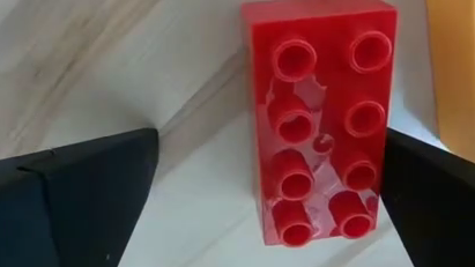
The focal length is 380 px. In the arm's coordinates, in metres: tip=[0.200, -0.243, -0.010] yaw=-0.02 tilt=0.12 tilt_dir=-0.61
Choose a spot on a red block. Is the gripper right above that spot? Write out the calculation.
Red block: at (323, 118)
Spot straight below the gripper: (256, 144)
Error right in the image ≈ 0.014 m
Error up in the image ≈ 0.017 m
Image right, in the arm's axes = (cos(yaw), sin(yaw)) = (cos(-0.02), sin(-0.02)) = (1.000, -0.020)
Image up, in the arm's axes = (-sin(yaw), cos(yaw)) = (0.020, 1.000)
Move = error right · image right + error up · image up = 0.014 · (1.000, -0.020) + 0.017 · (0.020, 1.000) = (0.014, 0.017) m
New position = tip + move = (0.200, -0.243) + (0.014, 0.017) = (0.214, -0.226) m
Distance to move = √(0.014² + 0.017²) = 0.022 m
Lined up (within 0.02 m)? 0.022 ≥ 0.02, so no
